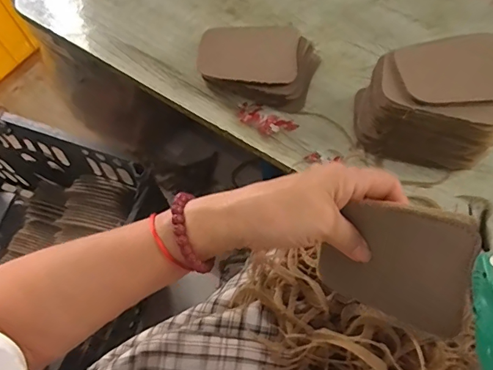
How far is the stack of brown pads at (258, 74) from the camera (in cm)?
52.8
